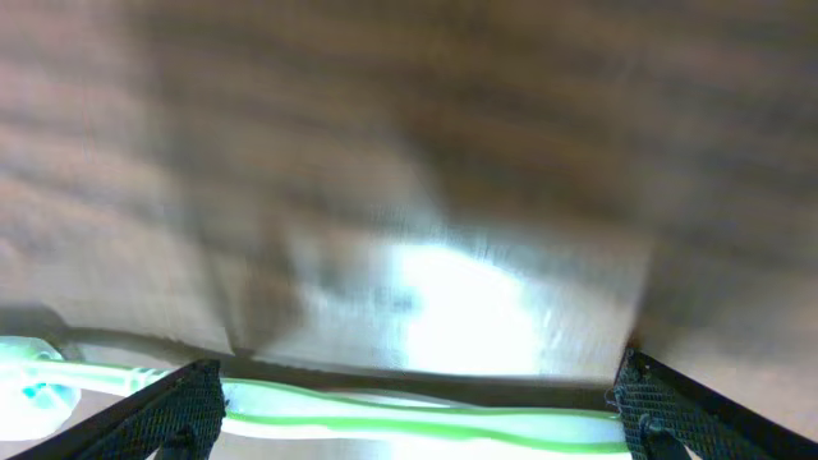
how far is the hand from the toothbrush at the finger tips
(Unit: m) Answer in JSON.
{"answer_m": 0.038}
